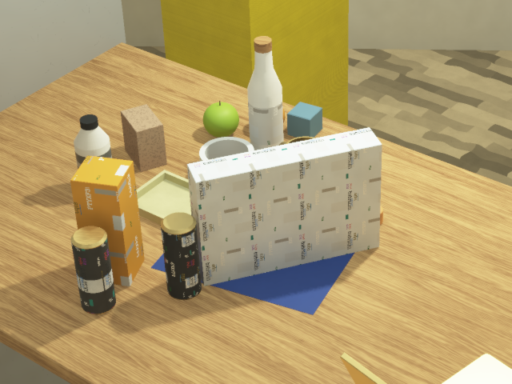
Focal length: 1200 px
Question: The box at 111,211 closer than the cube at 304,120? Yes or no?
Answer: yes

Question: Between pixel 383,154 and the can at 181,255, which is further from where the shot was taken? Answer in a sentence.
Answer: Pixel 383,154 is deeper.

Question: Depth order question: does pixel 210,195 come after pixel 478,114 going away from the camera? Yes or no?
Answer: no

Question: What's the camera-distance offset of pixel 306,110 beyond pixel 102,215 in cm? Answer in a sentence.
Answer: Pixel 306,110 sits 39 centimeters further back.

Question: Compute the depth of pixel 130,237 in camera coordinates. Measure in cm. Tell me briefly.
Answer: About 184 centimeters from the camera.

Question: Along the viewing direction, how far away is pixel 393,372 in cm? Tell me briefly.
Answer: About 170 centimeters from the camera.

